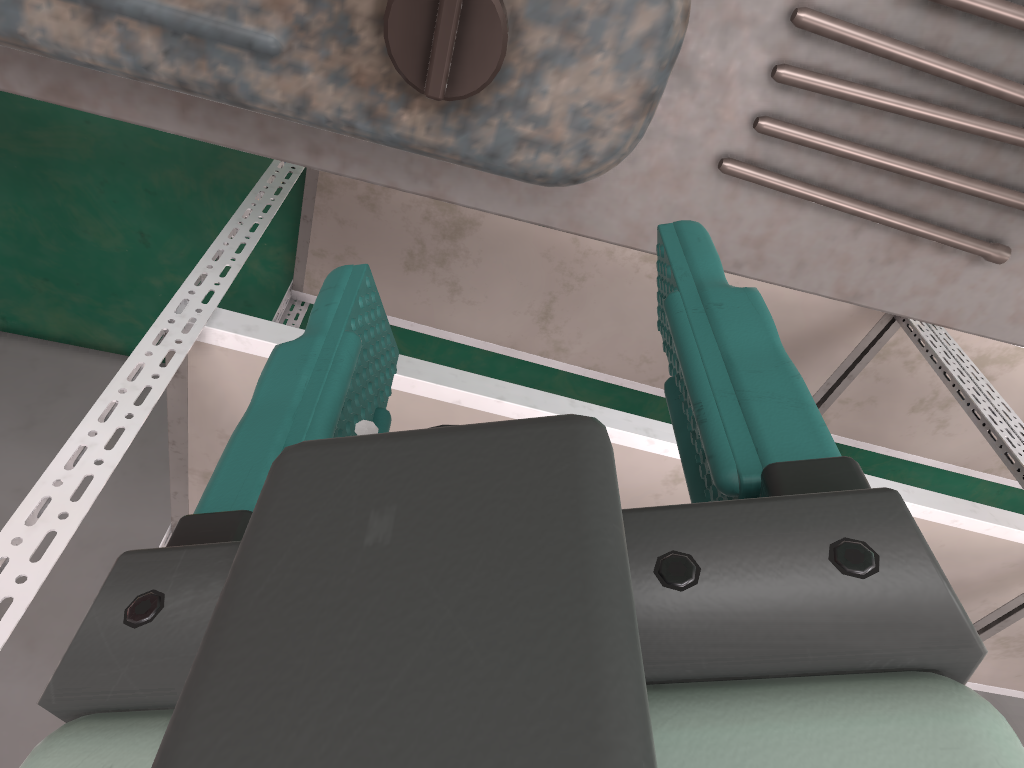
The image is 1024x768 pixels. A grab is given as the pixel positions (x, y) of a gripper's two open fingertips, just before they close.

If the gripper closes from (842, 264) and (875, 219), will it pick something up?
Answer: No

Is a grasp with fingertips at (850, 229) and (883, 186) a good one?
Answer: Yes

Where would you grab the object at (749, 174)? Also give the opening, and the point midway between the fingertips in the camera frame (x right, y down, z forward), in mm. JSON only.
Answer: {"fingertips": [[850, 230], [883, 184]], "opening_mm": 31, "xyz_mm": [213, -106, 385]}

